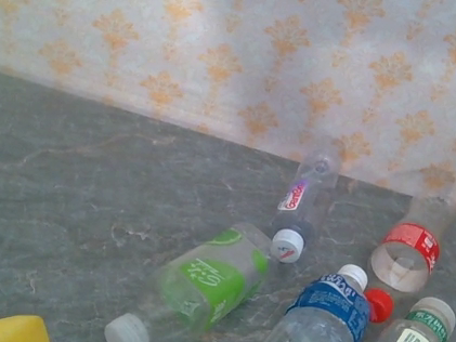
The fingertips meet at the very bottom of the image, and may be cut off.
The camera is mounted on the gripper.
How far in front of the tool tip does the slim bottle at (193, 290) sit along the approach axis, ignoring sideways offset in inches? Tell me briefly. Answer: About 7.5 in.
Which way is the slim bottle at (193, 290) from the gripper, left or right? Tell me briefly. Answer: Left, I think.
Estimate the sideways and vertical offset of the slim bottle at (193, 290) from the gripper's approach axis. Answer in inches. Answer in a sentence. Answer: It's 2.0 in left and 5.9 in down.
